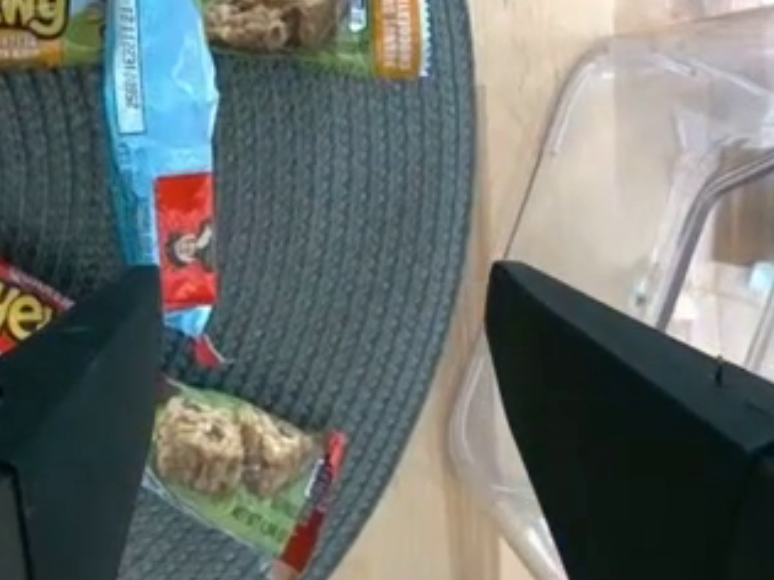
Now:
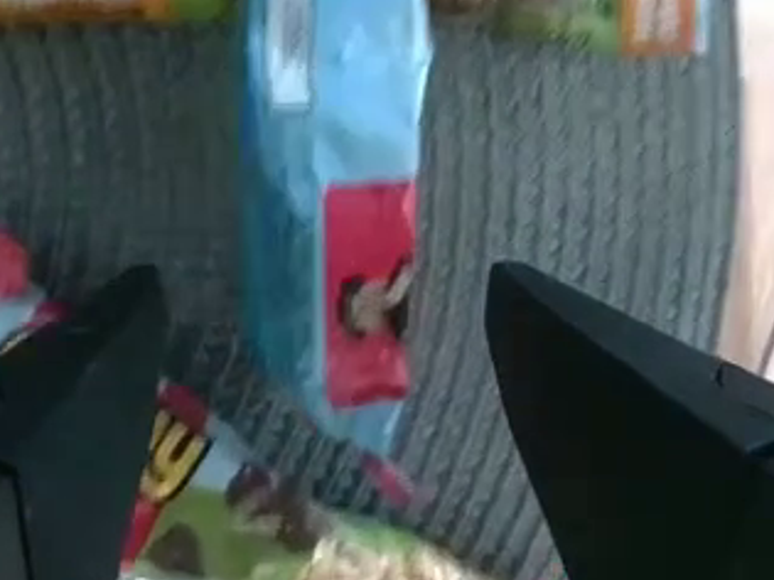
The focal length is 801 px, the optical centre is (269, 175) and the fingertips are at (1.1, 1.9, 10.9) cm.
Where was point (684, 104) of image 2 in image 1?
[434, 106]
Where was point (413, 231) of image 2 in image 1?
[211, 204]
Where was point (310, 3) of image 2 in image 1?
[139, 75]
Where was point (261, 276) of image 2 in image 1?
[123, 232]
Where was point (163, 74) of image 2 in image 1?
[63, 101]
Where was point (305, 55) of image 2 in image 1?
[139, 104]
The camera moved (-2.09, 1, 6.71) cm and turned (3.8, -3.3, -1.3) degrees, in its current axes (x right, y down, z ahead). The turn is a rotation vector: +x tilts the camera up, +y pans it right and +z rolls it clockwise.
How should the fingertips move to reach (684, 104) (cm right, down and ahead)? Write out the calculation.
Same point in image 1: (434, 106)
Lens distortion: small
Corrected for the turn = (434, 106) rotated by (-3.8, 3.3, 1.3) degrees = (483, 163)
Parallax in x = 483 - 684 = -201 px
Pixels from centre = 483 - 269 = 214 px
Depth = (focal length * move right - pixels from centre * move ahead) / parallax = (801 * (-2.09) - 214 * 6.71) / (-201) = (-1674.09 - 1435.94) / (-201) = -3110.03 / (-201) = 15.5 cm
Right of the camera = (x - centre x) * depth / focal length = (684 - 269) * 15.5 / 801 = 8.0 cm
Down from the camera = (y - centre y) * depth / focal length = (104 - 175) * 15.5 / 801 = -1.4 cm
Offset = (right, down, depth) - fingertips = (8.0, -1.4, 15.5) - (1.1, 1.9, 10.9) = (6.9, -3.3, 4.6) cm
Would closing now pinch that exact spot? no
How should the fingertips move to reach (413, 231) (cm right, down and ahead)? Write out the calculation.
Same point in image 1: (211, 204)
Lens distortion: small
Corrected for the turn = (211, 204) rotated by (-3.8, 3.3, 1.3) degrees = (256, 256)
Parallax in x = 256 - 413 = -157 px
Pixels from centre = 256 - 269 = -13 px
Depth = (focal length * move right - pixels from centre * move ahead) / parallax = (801 * (-2.09) - (-13) * 6.71) / (-157) = (-1674.09 - (-87.23)) / (-157) = -1586.86 / (-157) = 10.1 cm
Right of the camera = (x - centre x) * depth / focal length = (413 - 269) * 10.1 / 801 = 1.8 cm
Down from the camera = (y - centre y) * depth / focal length = (231 - 175) * 10.1 / 801 = 0.7 cm
Offset = (right, down, depth) - fingertips = (1.8, 0.7, 10.1) - (1.1, 1.9, 10.9) = (0.7, -1.2, -0.8) cm
Would closing now pinch that exact spot? maybe
